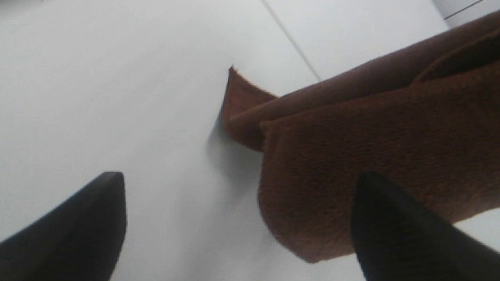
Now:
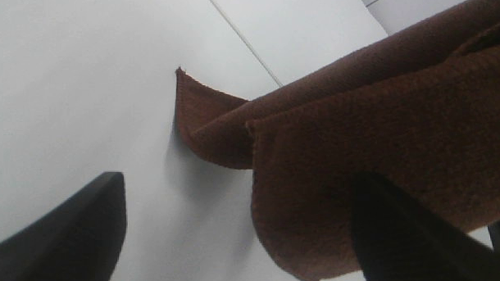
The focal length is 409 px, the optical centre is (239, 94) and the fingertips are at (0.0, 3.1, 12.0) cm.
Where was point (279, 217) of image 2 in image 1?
[277, 201]
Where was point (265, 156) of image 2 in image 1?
[271, 152]
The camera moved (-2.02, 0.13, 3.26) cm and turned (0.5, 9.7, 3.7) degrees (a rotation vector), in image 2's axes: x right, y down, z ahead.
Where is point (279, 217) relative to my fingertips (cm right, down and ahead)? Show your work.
In image 1: (277, 201)
Lens distortion: small
Corrected for the turn = (277, 201) rotated by (-0.5, -9.7, -3.7) degrees = (215, 204)
Shift in x = 215 - 279 = -64 px
Pixels from centre = 215 - 239 = -24 px
Depth = (focal length * move right - pixels from centre * move ahead) / shift = (409 * (-2.02) - (-24) * 3.26) / (-64) = (-826.18 - (-78.24)) / (-64) = -747.94 / (-64) = 11.7 cm
Right of the camera = (x - centre x) * depth / focal length = (279 - 239) * 11.7 / 409 = 1.1 cm
Down from the camera = (y - centre y) * depth / focal length = (217 - 94) * 11.7 / 409 = 3.5 cm
Offset = (right, down, depth) - fingertips = (1.1, 3.5, 11.7) - (0.0, 3.1, 12.0) = (1.1, 0.4, -0.3) cm
Between the fingers? yes
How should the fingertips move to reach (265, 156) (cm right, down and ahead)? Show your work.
In image 1: (271, 152)
Lens distortion: small
Corrected for the turn = (271, 152) rotated by (-0.5, -9.7, -3.7) degrees = (205, 156)
Shift in x = 205 - 265 = -60 px
Pixels from centre = 205 - 239 = -34 px
Depth = (focal length * move right - pixels from centre * move ahead) / shift = (409 * (-2.02) - (-34) * 3.26) / (-60) = (-826.18 - (-110.84)) / (-60) = -715.34 / (-60) = 11.9 cm
Right of the camera = (x - centre x) * depth / focal length = (265 - 239) * 11.9 / 409 = 0.8 cm
Down from the camera = (y - centre y) * depth / focal length = (156 - 94) * 11.9 / 409 = 1.8 cm
Offset = (right, down, depth) - fingertips = (0.8, 1.8, 11.9) - (0.0, 3.1, 12.0) = (0.8, -1.3, -0.1) cm
Between the fingers? maybe
